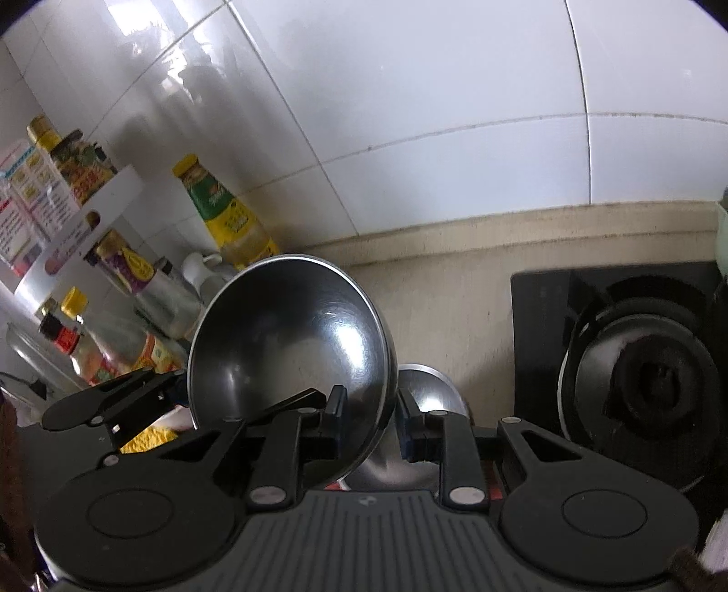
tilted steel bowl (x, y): (291, 345)
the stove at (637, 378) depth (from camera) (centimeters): 22
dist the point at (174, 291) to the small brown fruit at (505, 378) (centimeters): No small brown fruit in view
